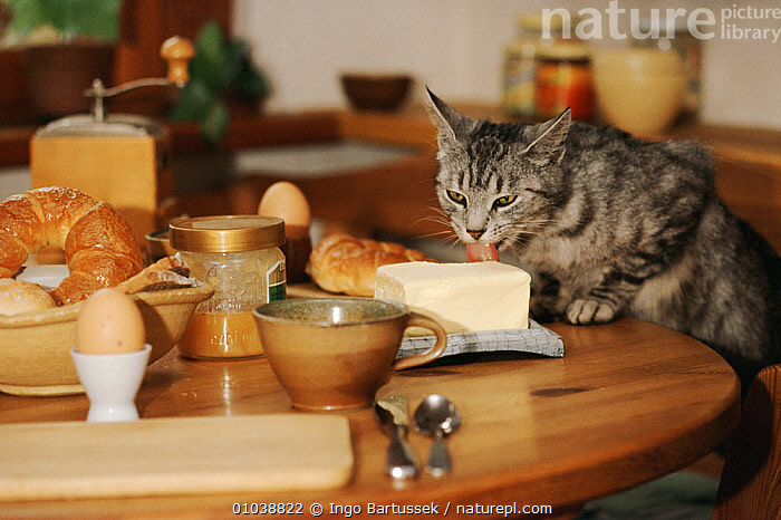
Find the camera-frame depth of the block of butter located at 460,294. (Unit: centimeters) 102.2 centimeters
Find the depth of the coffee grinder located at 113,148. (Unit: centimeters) 144.0 centimeters
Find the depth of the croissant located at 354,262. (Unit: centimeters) 116.8 centimeters
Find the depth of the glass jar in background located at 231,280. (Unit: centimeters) 103.4 centimeters
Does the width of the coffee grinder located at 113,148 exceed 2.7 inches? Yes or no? yes
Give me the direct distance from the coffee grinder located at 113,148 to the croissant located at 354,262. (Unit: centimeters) 40.8 centimeters
